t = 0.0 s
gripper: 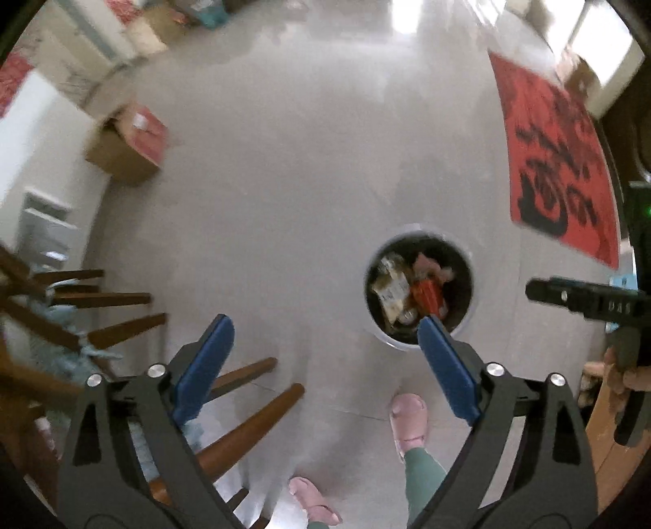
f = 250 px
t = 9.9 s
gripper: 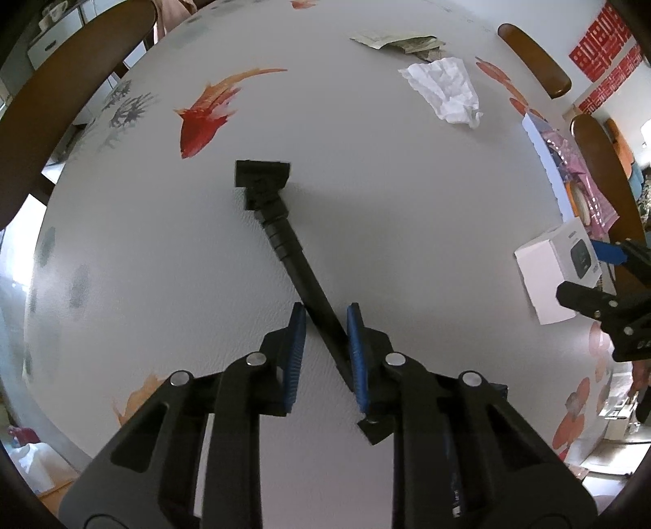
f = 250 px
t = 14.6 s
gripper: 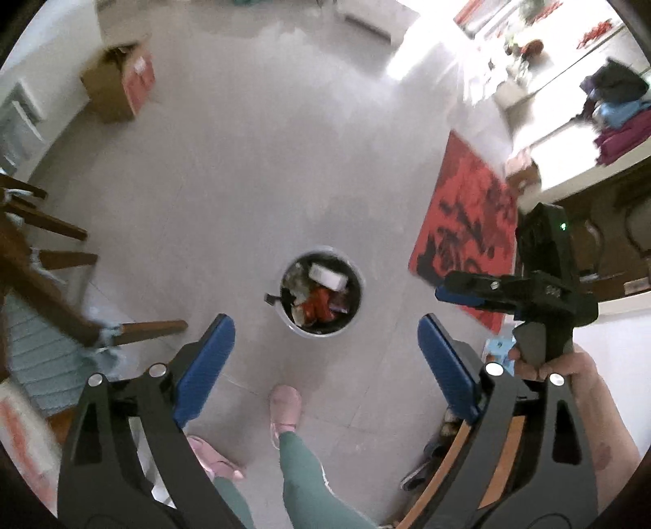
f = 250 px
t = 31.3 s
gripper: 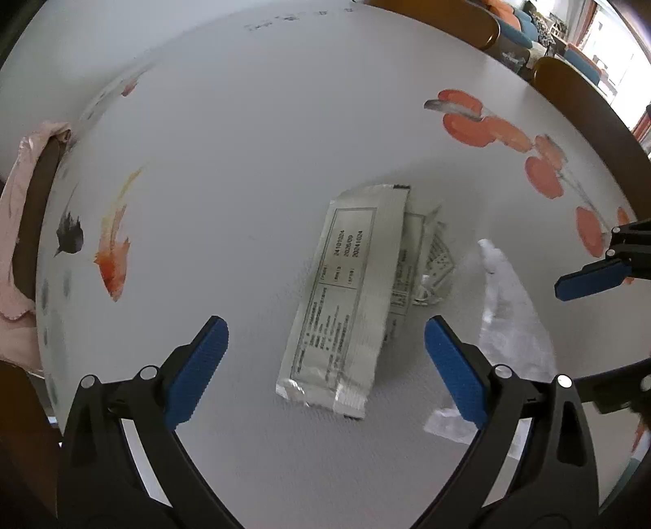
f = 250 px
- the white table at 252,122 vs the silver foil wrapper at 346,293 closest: The silver foil wrapper.
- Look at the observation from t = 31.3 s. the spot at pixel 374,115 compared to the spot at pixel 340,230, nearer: The spot at pixel 340,230.
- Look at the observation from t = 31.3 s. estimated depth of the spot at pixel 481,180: 6.6 in.
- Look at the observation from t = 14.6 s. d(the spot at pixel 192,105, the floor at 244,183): 13.4 in.
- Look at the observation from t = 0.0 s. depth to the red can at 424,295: 15.1 in.
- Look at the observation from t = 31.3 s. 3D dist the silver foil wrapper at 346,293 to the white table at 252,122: 6.8 in.
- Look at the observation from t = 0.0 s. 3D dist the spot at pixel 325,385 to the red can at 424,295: 10.8 in.
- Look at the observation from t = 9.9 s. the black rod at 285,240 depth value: 4.8 in.
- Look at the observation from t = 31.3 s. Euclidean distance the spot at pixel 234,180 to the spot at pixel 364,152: 3.9 in.
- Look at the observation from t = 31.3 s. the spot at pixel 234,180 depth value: 6.8 in.
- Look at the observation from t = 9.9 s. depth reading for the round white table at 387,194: 6.1 in.
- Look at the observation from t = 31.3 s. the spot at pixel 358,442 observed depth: 4.2 in.
